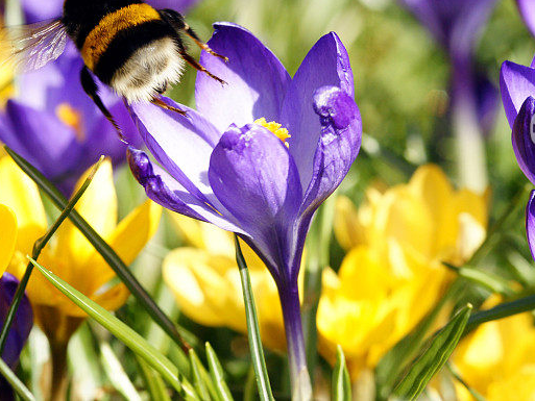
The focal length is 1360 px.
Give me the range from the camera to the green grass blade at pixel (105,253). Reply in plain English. The depth is 23.3 cm.
